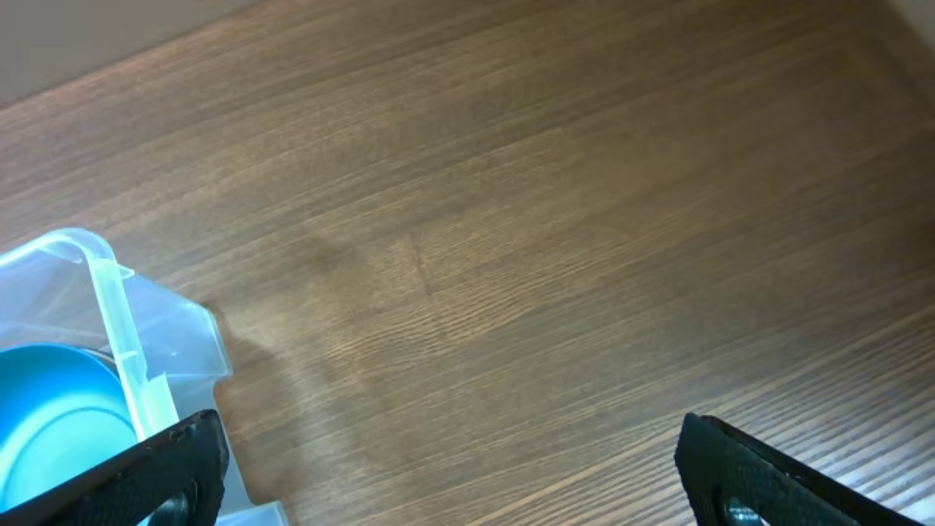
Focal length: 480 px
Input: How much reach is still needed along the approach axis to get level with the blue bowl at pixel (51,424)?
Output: about 18.4cm
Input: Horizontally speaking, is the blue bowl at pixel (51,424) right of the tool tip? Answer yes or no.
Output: no
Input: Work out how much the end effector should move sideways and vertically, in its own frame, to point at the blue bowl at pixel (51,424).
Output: 29.7cm left, 17.5cm down
